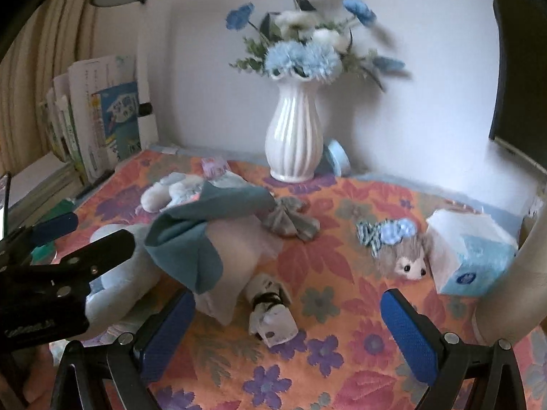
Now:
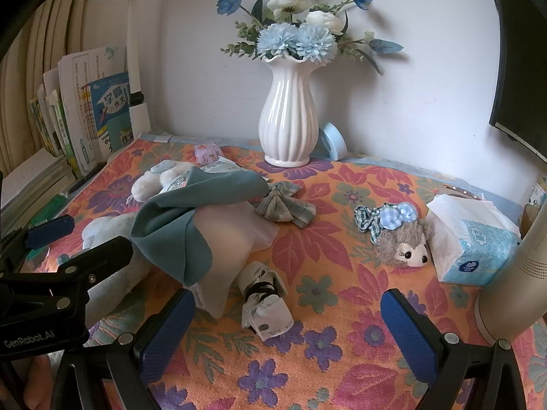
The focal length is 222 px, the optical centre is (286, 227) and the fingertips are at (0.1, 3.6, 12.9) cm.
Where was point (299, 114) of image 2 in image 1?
[305, 130]
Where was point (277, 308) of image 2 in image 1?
[283, 317]
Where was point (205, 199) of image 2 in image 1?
[217, 212]
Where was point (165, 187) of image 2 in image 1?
[174, 199]
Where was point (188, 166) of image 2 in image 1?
[197, 179]
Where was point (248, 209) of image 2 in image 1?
[255, 223]
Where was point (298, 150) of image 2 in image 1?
[303, 166]
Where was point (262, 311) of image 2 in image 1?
[269, 319]
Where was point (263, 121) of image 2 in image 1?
[269, 136]
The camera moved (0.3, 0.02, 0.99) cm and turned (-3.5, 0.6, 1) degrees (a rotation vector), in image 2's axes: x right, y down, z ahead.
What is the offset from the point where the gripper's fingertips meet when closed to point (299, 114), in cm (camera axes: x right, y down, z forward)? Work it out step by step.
In image 1: (305, 130)
Lens distortion: too large to triangulate
Depth: about 27.3 cm
Right of the camera: about 1.8 cm
Down from the camera: about -15.4 cm
Offset = (right, down, depth) - fingertips = (1.8, -15.4, 27.3) - (0.1, 3.6, 12.9) = (1.7, -19.0, 14.4) cm
Between the fingers? no
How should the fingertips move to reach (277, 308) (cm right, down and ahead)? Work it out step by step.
In image 1: (283, 317)
Lens distortion: small
Corrected for the turn = (283, 317) rotated by (3.5, -0.6, -1) degrees = (282, 302)
Parallax in y = 302 - 308 = -6 px, too small to triangulate
Depth: about 13.1 cm
Right of the camera: about -0.5 cm
Down from the camera: about 5.1 cm
Offset = (right, down, depth) - fingertips = (-0.5, 5.1, 13.1) - (0.1, 3.6, 12.9) = (-0.6, 1.5, 0.2) cm
Between the fingers? maybe
